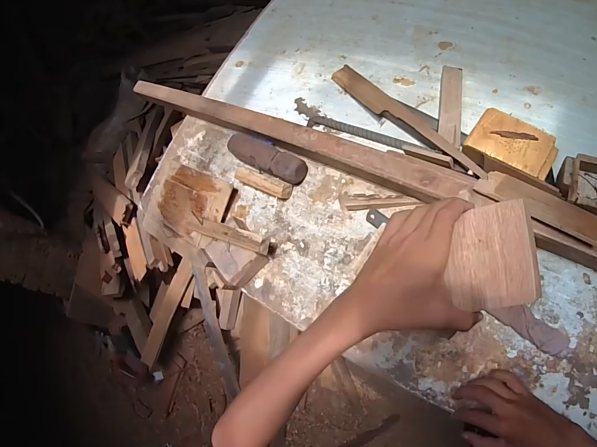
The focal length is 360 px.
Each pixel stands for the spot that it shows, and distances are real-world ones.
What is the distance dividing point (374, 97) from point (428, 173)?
0.624 ft

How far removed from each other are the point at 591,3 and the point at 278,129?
64.2 cm

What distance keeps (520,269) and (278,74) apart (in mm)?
590

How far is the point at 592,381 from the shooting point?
29.7 cm

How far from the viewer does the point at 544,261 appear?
370mm

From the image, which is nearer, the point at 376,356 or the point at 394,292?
the point at 394,292

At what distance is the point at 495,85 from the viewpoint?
46.5 centimetres

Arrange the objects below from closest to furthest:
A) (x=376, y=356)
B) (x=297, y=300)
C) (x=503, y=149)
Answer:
1. (x=503, y=149)
2. (x=376, y=356)
3. (x=297, y=300)

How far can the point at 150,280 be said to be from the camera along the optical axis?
1880 mm

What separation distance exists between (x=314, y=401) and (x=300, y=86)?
113.3cm

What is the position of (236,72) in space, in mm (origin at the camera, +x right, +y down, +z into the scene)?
(-153, -328, 751)

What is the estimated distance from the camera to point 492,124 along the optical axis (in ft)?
1.342

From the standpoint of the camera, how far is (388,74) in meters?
0.555

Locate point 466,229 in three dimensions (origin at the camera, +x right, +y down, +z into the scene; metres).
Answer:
(0.144, 0.005, 0.289)

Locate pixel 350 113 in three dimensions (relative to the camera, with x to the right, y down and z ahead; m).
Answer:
(0.080, -0.178, 0.566)

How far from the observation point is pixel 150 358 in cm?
159.6

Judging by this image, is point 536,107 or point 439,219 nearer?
point 439,219

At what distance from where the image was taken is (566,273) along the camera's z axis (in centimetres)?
35.1

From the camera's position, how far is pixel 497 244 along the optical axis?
0.268m

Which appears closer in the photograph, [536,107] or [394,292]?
[394,292]

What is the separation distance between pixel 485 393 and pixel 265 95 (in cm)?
62.0

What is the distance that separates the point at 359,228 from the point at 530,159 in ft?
0.817

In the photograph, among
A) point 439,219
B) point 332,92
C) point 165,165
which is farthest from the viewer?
point 165,165
